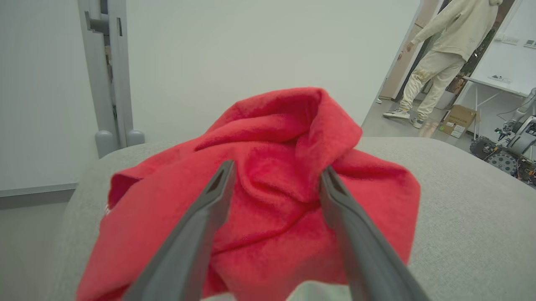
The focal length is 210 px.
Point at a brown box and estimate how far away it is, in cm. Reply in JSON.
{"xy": [460, 116], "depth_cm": 260.0}
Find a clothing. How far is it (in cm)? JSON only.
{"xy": [287, 134], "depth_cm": 13.8}
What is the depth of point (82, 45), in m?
0.42
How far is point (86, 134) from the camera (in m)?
0.51
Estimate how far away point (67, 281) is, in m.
0.16
